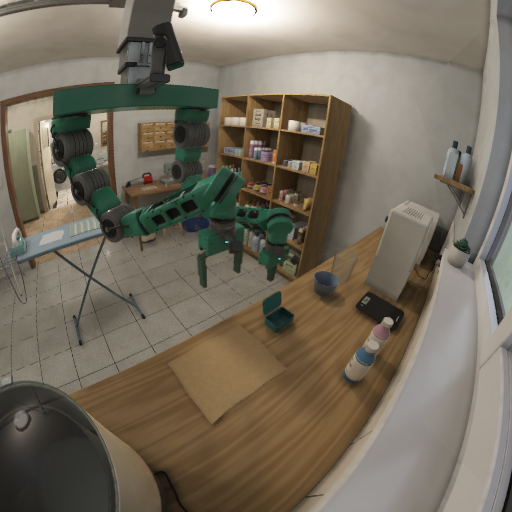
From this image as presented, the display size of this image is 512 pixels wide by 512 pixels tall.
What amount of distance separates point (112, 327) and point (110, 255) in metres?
1.27

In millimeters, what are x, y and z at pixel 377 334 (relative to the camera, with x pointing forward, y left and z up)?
(684, -405, -261)

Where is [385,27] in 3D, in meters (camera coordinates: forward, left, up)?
(0.897, -0.899, 1.587)

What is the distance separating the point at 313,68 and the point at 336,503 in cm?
285.9

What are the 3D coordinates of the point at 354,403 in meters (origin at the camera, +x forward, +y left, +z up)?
(0.581, -0.302, -0.452)

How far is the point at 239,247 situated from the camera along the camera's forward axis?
1.666ft

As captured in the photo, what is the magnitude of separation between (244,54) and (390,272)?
285.5cm

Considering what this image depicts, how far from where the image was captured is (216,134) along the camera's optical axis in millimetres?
3299

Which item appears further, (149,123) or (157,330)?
(149,123)

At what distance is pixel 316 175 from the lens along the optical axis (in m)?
1.94

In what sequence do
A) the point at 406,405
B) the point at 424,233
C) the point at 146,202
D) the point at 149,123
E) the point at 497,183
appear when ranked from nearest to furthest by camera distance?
the point at 406,405, the point at 497,183, the point at 424,233, the point at 149,123, the point at 146,202

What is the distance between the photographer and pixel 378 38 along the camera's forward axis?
1.10 meters

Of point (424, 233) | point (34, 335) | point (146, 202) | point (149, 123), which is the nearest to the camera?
point (424, 233)

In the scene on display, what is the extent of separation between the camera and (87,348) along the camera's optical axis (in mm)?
1460

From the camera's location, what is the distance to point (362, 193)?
6.657 ft

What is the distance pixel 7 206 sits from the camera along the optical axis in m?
1.61

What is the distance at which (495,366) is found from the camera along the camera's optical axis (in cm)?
18.7

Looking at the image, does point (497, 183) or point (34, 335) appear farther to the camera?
point (34, 335)

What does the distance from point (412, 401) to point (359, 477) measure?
5.66 inches

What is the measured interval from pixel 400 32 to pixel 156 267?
3196mm

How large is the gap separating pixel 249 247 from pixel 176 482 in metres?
2.67

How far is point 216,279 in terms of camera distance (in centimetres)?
247.0

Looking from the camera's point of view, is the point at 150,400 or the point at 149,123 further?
the point at 149,123
